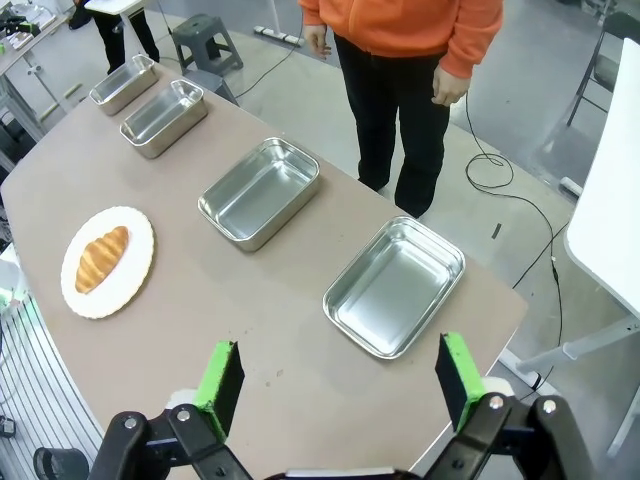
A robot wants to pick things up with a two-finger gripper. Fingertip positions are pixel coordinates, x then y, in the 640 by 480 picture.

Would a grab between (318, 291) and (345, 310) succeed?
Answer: No

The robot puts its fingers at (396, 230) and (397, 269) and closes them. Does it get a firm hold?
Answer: No

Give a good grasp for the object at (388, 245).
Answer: [[349, 253], [375, 270]]

